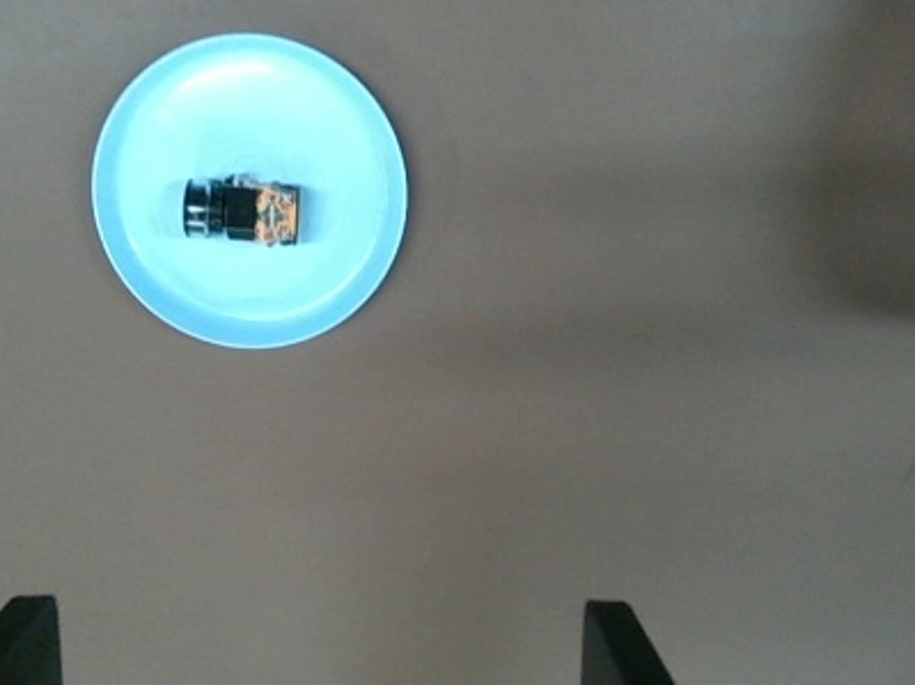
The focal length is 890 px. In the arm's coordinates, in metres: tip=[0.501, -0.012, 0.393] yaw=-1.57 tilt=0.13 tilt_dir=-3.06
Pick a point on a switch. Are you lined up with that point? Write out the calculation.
Switch: pixel (241, 211)
Going straight down, the gripper lands at: (352, 275)
Gap right in the image ≈ -0.062 m
Gap up in the image ≈ 0.043 m
Image right, in the arm's axes = (cos(yaw), sin(yaw)) = (cos(-1.57), sin(-1.57)) = (0.001, -1.000)
Image up, in the arm's axes = (-sin(yaw), cos(yaw)) = (1.000, 0.001)
Move = gap right * image right + gap up * image up = -0.062 * (0.001, -1.000) + 0.043 * (1.000, 0.001) = (0.043, 0.062) m
Target = tip + move = (0.501, -0.012) + (0.043, 0.062) = (0.544, 0.050) m
Distance to move = sqrt(0.043^2 + 0.062^2) = 0.075 m
Lined up (within 0.02 m)? 0.075 >= 0.02, so no
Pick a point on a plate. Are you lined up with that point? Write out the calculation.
Plate: pixel (324, 122)
Going straight down, the gripper lands at: (352, 275)
Gap right in the image ≈ -0.015 m
Gap up in the image ≈ 0.092 m
Image right, in the arm's axes = (cos(yaw), sin(yaw)) = (cos(-1.57), sin(-1.57)) = (0.001, -1.000)
Image up, in the arm's axes = (-sin(yaw), cos(yaw)) = (1.000, 0.001)
Move = gap right * image right + gap up * image up = -0.015 * (0.001, -1.000) + 0.092 * (1.000, 0.001) = (0.092, 0.015) m
Target = tip + move = (0.501, -0.012) + (0.092, 0.015) = (0.593, 0.003) m
Distance to move = sqrt(0.092^2 + 0.015^2) = 0.093 m
Lined up (within 0.02 m)? 0.093 >= 0.02, so no
